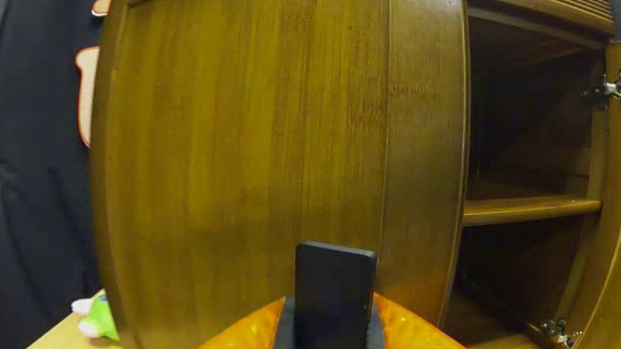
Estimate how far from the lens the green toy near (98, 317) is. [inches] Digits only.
19.8

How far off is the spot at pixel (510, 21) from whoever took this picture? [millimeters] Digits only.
282

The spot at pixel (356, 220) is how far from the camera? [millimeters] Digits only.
166

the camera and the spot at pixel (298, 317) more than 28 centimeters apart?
Nope.

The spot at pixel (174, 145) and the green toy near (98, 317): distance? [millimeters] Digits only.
526

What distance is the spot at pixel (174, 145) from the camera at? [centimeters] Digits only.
22.1

